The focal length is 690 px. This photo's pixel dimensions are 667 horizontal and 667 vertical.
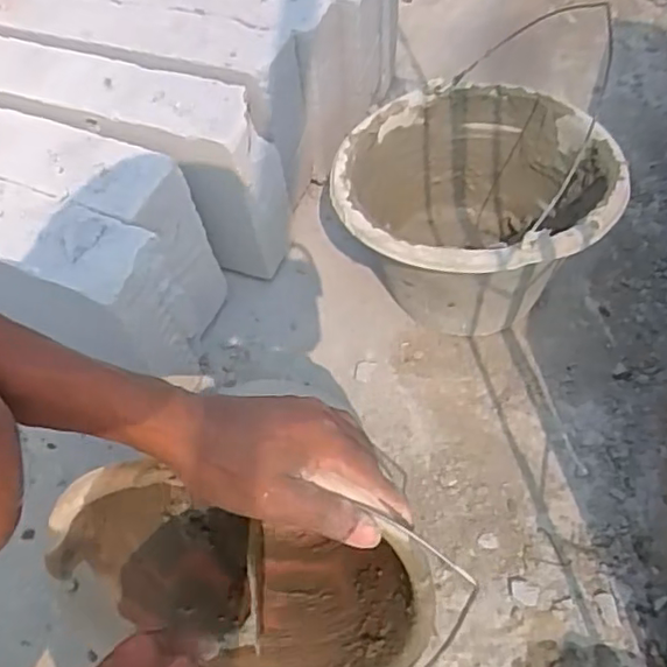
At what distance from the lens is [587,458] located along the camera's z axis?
651 millimetres

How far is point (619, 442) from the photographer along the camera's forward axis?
658 millimetres

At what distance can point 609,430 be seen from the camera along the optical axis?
26.14 inches

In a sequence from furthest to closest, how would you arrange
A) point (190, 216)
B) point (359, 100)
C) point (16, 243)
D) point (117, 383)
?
point (359, 100) → point (190, 216) → point (16, 243) → point (117, 383)

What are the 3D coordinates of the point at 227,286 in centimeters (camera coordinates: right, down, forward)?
(-11.8, -5.3, 77.5)

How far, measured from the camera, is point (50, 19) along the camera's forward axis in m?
0.74

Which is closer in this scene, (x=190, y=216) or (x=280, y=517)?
(x=280, y=517)

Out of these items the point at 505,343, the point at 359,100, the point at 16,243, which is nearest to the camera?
the point at 16,243

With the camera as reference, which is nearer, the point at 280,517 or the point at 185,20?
the point at 280,517

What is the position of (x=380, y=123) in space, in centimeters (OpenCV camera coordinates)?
(4.7, -20.8, 68.2)

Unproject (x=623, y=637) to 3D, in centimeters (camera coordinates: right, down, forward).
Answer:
(23.6, 24.8, 56.3)

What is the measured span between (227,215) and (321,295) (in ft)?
0.50

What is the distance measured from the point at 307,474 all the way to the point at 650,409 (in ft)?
1.42

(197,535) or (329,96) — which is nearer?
(197,535)

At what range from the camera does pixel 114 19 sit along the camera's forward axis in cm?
72.7

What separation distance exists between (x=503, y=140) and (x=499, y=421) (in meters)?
0.29

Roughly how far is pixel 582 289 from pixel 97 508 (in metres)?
0.54

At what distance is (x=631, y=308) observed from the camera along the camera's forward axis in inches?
29.17

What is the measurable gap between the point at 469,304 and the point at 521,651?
306mm

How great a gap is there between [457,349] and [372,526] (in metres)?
0.36

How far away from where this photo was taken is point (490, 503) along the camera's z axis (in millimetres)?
631

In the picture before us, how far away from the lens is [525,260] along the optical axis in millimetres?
565

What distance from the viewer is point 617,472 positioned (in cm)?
64.0
